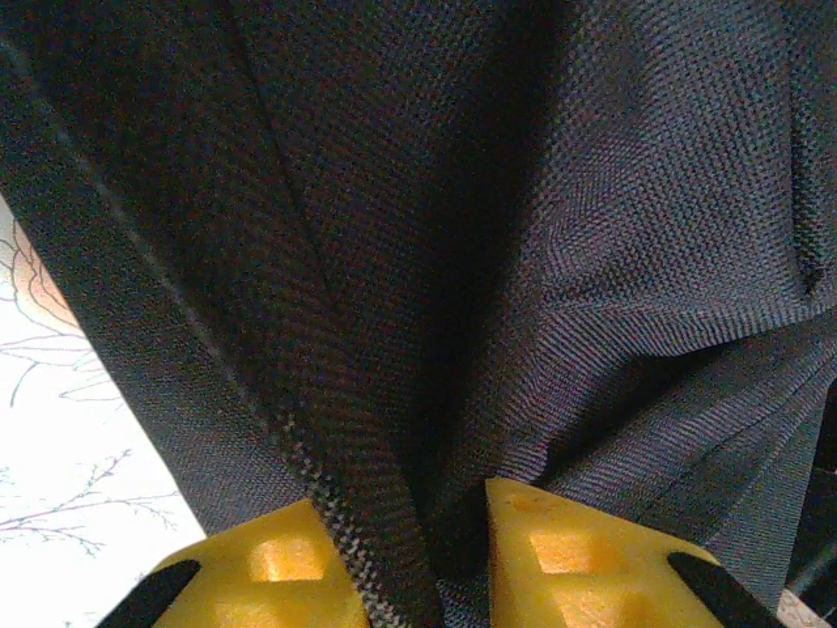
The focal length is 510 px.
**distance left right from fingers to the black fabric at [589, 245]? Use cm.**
3.2 centimeters to the right

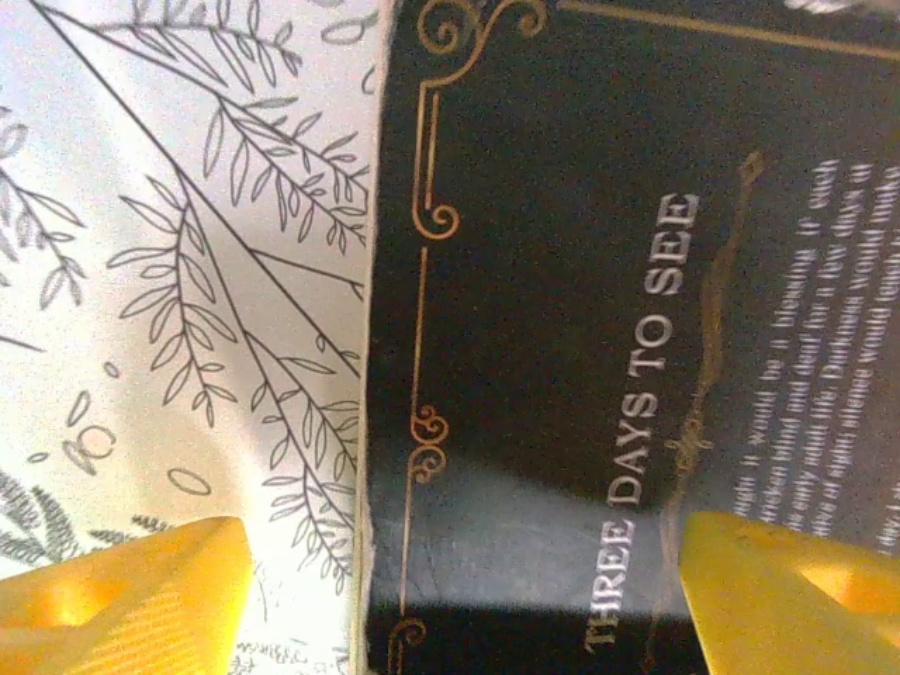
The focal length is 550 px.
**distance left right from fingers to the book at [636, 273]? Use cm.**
2.8 centimeters to the right

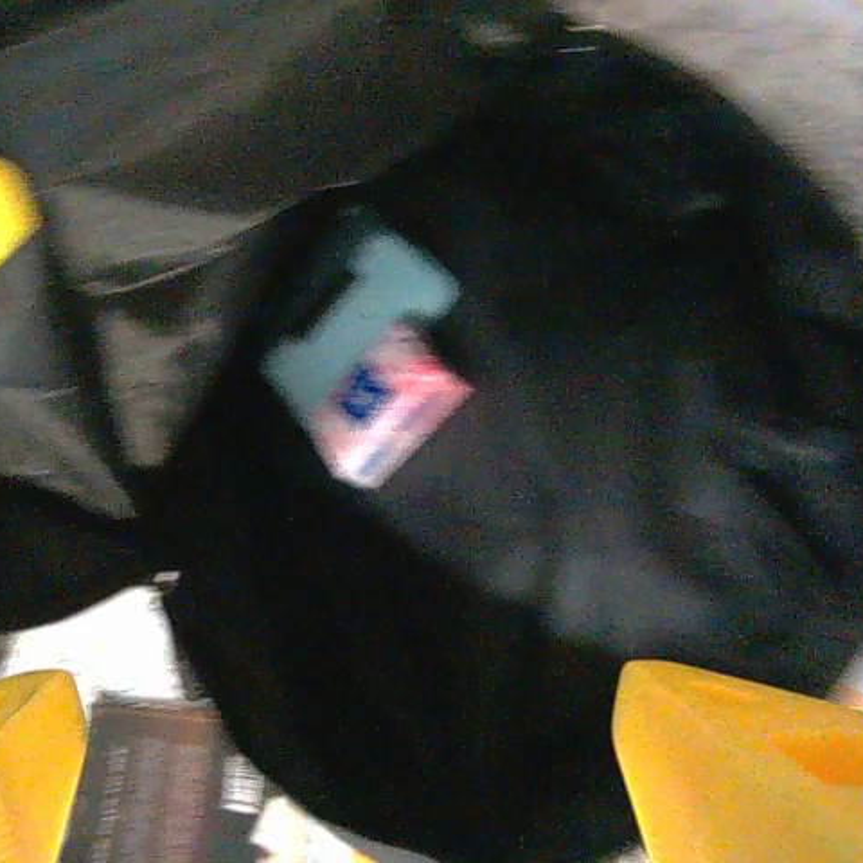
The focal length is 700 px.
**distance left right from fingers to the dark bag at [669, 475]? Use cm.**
13.6 centimeters to the right

